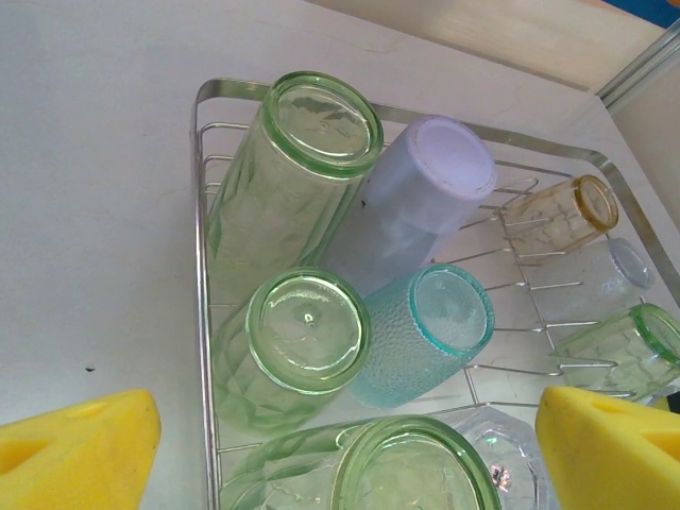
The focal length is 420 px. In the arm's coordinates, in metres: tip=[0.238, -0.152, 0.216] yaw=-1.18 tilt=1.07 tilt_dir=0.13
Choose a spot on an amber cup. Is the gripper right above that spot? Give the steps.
Amber cup: pixel (579, 207)
Going straight down, the gripper lands at: (210, 478)
Error right in the image ~ 0.270 m
Error up in the image ~ 0.210 m
Image right, in the arm's axes = (cos(yaw), sin(yaw)) = (cos(-1.18), sin(-1.18)) = (0.381, -0.925)
Image up, in the arm's axes = (-sin(yaw), cos(yaw)) = (0.925, 0.381)
Move = error right * image right + error up * image up = 0.270 * (0.381, -0.925) + 0.210 * (0.925, 0.381) = (0.297, -0.170) m
Target = tip + move = (0.238, -0.152) + (0.297, -0.170) = (0.535, -0.322) m
Distance to move = sqrt(0.297**2 + (-0.170)**2) = 0.342 m
Lined up (within 0.02 m)? 0.342 >= 0.02, so no
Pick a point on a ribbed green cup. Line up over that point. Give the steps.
Ribbed green cup: pixel (414, 466)
Going straight down, the gripper lands at: (210, 478)
Error right in the image ~ 0.042 m
Error up in the image ~ -0.006 m (as if seen from straight overhead; perspective puts the point's pixel above the landing spot)
Image right, in the arm's axes = (cos(yaw), sin(yaw)) = (cos(-1.18), sin(-1.18)) = (0.381, -0.925)
Image up, in the arm's axes = (-sin(yaw), cos(yaw)) = (0.925, 0.381)
Move = error right * image right + error up * image up = 0.042 * (0.381, -0.925) + (-0.006) * (0.925, 0.381) = (0.010, -0.041) m
Target = tip + move = (0.238, -0.152) + (0.010, -0.041) = (0.248, -0.193) m
Distance to move = sqrt(0.010**2 + (-0.041)**2) = 0.042 m
Lined up to begin with (within 0.02 m)? 0.042 >= 0.02, so no
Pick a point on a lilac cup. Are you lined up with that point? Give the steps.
Lilac cup: pixel (446, 165)
Going straight down, the gripper lands at: (210, 478)
Error right in the image ~ 0.079 m
Error up in the image ~ 0.142 m
Image right, in the arm's axes = (cos(yaw), sin(yaw)) = (cos(-1.18), sin(-1.18)) = (0.381, -0.925)
Image up, in the arm's axes = (-sin(yaw), cos(yaw)) = (0.925, 0.381)
Move = error right * image right + error up * image up = 0.079 * (0.381, -0.925) + 0.142 * (0.925, 0.381) = (0.161, -0.019) m
Target = tip + move = (0.238, -0.152) + (0.161, -0.019) = (0.399, -0.171) m
Distance to move = sqrt(0.161**2 + (-0.019)**2) = 0.162 m
Lined up (within 0.02 m)? 0.162 >= 0.02, so no
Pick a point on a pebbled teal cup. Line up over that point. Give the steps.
Pebbled teal cup: pixel (446, 319)
Going straight down, the gripper lands at: (210, 478)
Error right in the image ~ 0.092 m
Error up in the image ~ 0.068 m
Image right, in the arm's axes = (cos(yaw), sin(yaw)) = (cos(-1.18), sin(-1.18)) = (0.381, -0.925)
Image up, in the arm's axes = (-sin(yaw), cos(yaw)) = (0.925, 0.381)
Move = error right * image right + error up * image up = 0.092 * (0.381, -0.925) + 0.068 * (0.925, 0.381) = (0.098, -0.059) m
Target = tip + move = (0.238, -0.152) + (0.098, -0.059) = (0.336, -0.211) m
Distance to move = sqrt(0.098**2 + (-0.059)**2) = 0.114 m
Lined up to begin with (within 0.02 m)? 0.114 >= 0.02, so no
